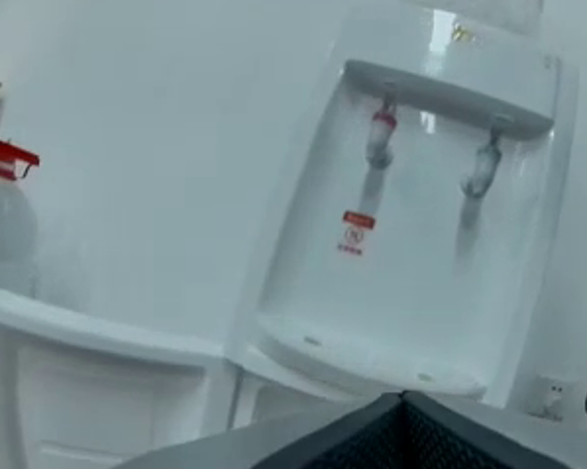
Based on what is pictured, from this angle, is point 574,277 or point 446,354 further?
point 574,277

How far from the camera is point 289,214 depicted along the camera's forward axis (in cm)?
31.2

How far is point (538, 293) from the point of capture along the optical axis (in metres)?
0.214

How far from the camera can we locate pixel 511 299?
22.8 centimetres

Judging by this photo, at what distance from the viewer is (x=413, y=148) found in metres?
0.303

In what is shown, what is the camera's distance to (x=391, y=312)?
0.288 meters

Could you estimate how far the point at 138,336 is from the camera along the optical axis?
12.31 inches

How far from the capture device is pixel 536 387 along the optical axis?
1.344 ft

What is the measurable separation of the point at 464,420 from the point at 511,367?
0.223m

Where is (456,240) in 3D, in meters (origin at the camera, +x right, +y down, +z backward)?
(0.167, 0.006, -0.276)

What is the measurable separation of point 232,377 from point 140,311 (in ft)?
0.919

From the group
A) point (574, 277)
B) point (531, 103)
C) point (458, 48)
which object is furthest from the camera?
point (574, 277)

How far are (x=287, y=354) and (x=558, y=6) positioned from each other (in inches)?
40.71

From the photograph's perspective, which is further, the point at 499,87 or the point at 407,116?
the point at 407,116

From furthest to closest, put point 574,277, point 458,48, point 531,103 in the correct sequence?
point 574,277 → point 458,48 → point 531,103

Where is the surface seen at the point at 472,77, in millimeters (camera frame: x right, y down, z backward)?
(178, -174, -255)

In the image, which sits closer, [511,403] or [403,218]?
[403,218]

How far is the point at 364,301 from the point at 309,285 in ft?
0.198

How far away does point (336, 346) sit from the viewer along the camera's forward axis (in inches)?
11.04

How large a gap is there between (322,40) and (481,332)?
587 millimetres

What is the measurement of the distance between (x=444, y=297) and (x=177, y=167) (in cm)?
51.6

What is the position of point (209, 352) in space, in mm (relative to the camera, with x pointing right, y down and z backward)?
(-95, 124, -323)

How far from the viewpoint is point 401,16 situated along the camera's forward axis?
291 mm
